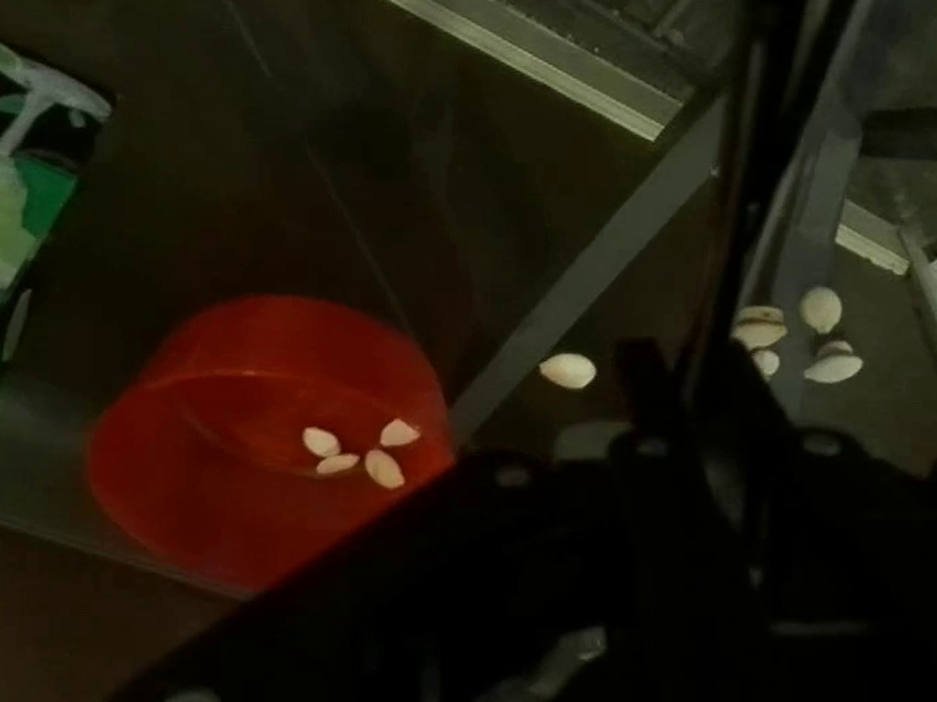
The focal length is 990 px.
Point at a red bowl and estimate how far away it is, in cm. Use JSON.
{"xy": [286, 336], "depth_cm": 29.9}
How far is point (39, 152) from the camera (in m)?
0.24
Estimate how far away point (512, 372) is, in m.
0.36
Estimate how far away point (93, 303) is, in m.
0.34
